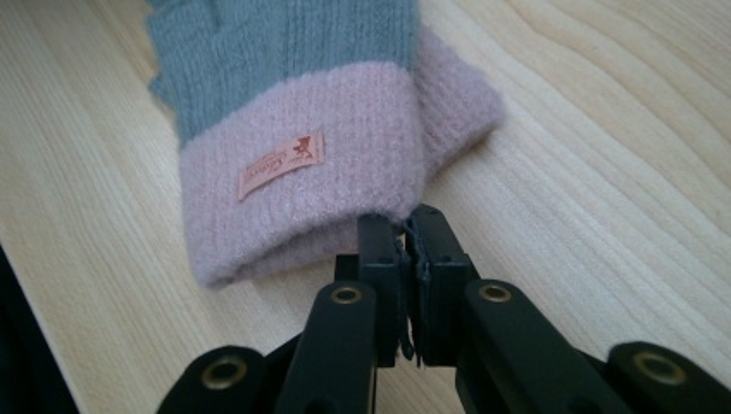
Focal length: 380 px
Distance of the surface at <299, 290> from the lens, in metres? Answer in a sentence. From the viewpoint of this photo, the surface at <299, 290> is 0.136 metres away.
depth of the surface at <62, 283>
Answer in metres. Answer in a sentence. The range from the camera to the surface at <62, 283> is 0.145 metres.
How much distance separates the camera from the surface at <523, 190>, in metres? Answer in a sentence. The distance from the camera to the surface at <523, 190> is 0.138 metres.
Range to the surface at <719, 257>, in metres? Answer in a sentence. Relative to the camera, the surface at <719, 257> sits at a depth of 0.127 metres.
